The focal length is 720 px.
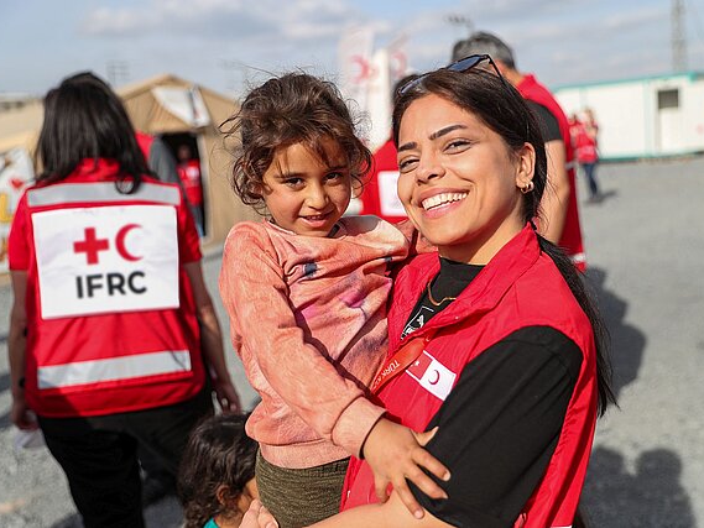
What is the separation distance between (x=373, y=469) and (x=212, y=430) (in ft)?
5.28

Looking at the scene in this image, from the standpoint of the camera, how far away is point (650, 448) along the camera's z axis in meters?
4.18

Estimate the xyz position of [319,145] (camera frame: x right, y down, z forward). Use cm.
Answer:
(-8, -28, 171)

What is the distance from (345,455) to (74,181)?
157cm

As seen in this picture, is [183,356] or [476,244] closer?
[476,244]

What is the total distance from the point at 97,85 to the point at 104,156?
0.99 ft

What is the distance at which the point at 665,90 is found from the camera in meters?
25.7

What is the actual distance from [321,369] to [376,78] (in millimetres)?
14517

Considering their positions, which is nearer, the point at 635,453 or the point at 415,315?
the point at 415,315

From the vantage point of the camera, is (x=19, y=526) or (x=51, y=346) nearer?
(x=51, y=346)

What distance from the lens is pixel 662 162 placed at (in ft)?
82.7

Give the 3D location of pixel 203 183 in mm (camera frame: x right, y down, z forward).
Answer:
(-3146, -1705, 15331)

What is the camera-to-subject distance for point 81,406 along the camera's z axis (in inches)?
103

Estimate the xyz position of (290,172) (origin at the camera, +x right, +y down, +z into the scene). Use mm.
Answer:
(-147, -218, 1720)

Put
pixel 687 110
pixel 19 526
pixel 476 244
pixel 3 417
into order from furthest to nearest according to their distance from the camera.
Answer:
pixel 687 110 → pixel 3 417 → pixel 19 526 → pixel 476 244

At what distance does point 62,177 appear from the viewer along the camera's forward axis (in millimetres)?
2623

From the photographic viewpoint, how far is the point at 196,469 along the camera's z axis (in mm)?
2652

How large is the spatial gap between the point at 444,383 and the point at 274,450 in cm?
60

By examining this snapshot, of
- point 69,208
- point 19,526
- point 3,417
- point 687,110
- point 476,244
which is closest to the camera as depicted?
point 476,244

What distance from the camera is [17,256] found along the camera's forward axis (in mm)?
2617

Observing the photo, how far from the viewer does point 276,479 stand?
1705 millimetres

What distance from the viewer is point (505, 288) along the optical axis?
1.25 meters

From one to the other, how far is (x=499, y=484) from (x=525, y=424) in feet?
0.33
